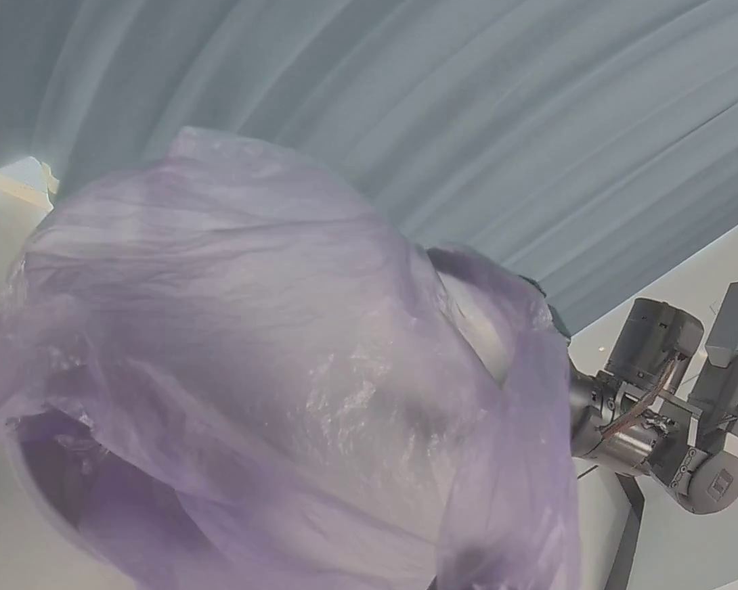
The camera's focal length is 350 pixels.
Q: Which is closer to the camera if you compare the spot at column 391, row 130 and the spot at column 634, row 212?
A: The spot at column 391, row 130
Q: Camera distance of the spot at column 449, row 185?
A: 27.9in
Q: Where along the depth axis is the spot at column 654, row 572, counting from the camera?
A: 22.2in
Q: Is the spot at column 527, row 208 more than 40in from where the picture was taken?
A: No
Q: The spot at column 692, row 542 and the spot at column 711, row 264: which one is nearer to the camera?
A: The spot at column 692, row 542
